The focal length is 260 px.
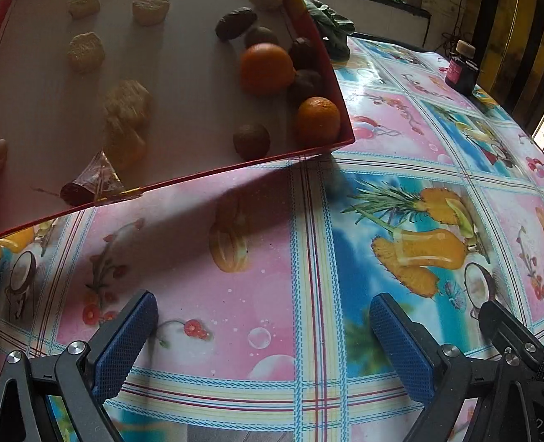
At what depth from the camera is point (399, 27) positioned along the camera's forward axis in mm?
910

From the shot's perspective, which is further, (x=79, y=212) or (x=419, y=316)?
(x=79, y=212)

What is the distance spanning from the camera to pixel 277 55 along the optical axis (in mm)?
123

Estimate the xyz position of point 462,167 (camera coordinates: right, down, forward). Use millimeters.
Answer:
(171, -48, 182)

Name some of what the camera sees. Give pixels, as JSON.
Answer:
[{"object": "red-rimmed tray", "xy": [57, 79]}]

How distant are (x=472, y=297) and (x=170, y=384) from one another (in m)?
0.168

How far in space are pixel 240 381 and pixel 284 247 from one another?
0.226ft

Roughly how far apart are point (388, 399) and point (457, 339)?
0.172 ft

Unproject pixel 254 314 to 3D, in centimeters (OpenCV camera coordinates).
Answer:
(-0.8, 4.2, 11.0)

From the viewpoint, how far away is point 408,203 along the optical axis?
153mm

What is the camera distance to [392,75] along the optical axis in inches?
11.71

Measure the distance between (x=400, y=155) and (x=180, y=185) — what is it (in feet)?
0.540

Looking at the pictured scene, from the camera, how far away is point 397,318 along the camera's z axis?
0.086m

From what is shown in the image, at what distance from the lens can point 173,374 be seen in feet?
0.300

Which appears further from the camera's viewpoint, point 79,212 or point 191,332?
point 79,212

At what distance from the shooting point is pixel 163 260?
12.5 cm

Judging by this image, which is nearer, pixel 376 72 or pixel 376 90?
pixel 376 90

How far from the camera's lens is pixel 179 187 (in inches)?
6.06
